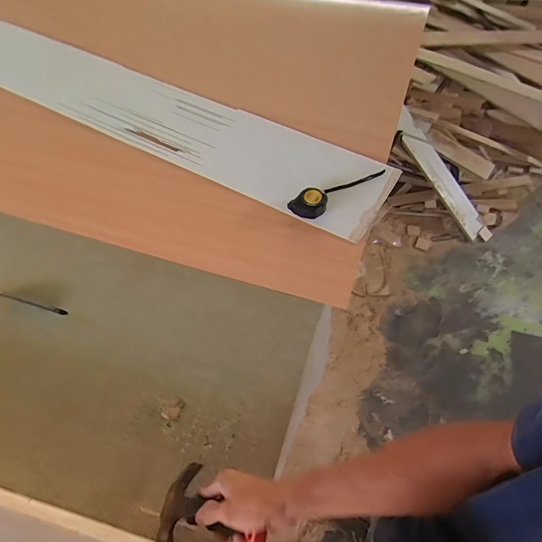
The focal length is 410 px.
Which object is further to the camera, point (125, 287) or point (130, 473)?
point (125, 287)

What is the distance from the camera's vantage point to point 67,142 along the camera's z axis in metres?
0.944

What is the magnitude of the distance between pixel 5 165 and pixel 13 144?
0.060 meters

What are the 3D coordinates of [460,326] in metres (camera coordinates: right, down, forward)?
(0.686, 0.200, 1.447)

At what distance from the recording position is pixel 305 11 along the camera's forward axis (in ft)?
3.703

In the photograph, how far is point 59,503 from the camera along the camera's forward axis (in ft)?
1.923

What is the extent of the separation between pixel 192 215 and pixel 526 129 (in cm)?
146.5

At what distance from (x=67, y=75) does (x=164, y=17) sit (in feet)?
1.468

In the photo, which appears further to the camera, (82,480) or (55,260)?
(55,260)

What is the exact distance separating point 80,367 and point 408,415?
1.068 m

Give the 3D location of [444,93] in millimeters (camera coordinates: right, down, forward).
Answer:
(662, -674, 1531)

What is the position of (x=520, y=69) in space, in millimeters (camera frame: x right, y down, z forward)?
(984, -795, 1583)

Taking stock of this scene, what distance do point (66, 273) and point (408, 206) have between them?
1361mm

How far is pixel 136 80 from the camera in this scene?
1.033 m

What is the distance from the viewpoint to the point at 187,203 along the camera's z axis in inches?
33.17

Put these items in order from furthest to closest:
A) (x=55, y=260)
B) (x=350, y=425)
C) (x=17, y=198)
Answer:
1. (x=350, y=425)
2. (x=17, y=198)
3. (x=55, y=260)

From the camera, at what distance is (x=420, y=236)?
1.658m

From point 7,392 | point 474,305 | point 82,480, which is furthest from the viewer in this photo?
point 474,305

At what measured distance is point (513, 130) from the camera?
1.587 meters

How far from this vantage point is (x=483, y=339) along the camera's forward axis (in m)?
1.415

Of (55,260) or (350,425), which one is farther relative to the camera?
(350,425)

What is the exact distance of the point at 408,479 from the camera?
419 millimetres

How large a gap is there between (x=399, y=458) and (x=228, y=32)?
4.100ft
